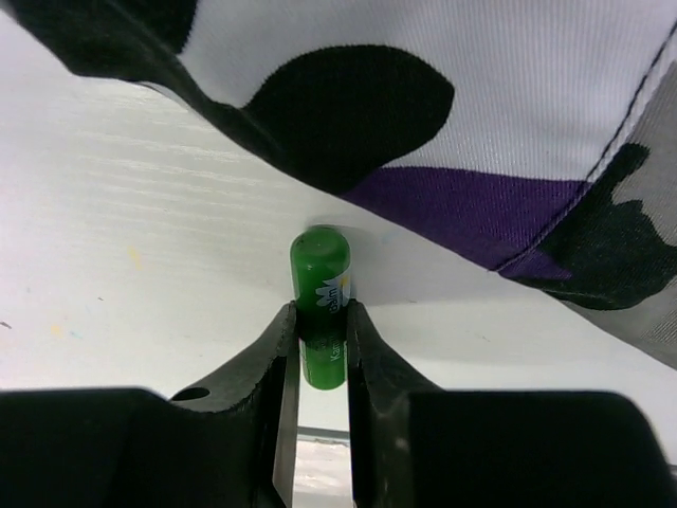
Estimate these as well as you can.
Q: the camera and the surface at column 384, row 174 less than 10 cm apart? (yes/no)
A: yes
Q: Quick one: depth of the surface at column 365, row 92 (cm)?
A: roughly 6.7 cm
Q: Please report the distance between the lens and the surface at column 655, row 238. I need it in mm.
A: roughly 84 mm
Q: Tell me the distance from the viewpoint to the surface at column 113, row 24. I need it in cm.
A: roughly 5.2 cm
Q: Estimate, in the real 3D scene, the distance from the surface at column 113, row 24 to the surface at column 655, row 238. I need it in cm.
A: roughly 10.1 cm
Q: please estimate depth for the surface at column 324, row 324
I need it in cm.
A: roughly 13.7 cm
